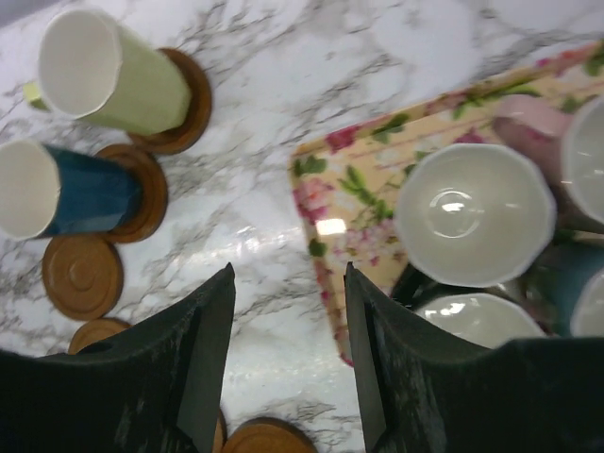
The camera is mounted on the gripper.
To fit around the pale yellow-green cup at [101, 75], the fingers should spread 7.5 cm.
The z-distance from the camera to the pink cup at [564, 143] is 19.6 cm.
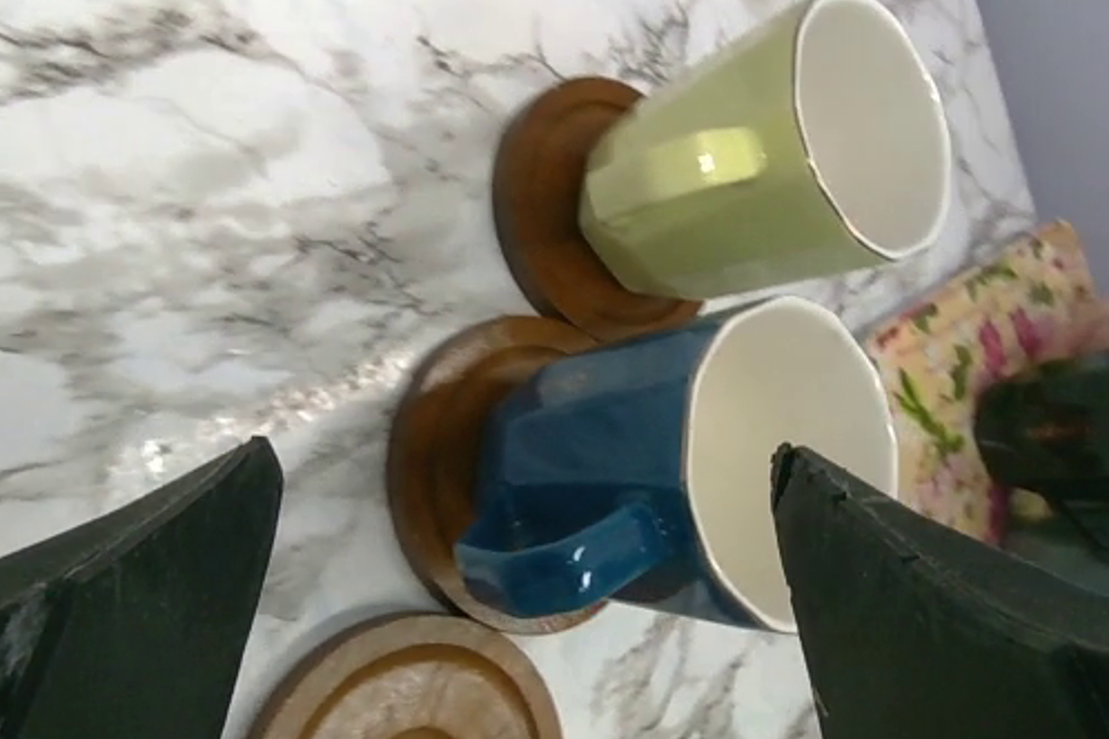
The z-distance from the camera to the dark blue cup at [626, 457] is 20.8 cm.
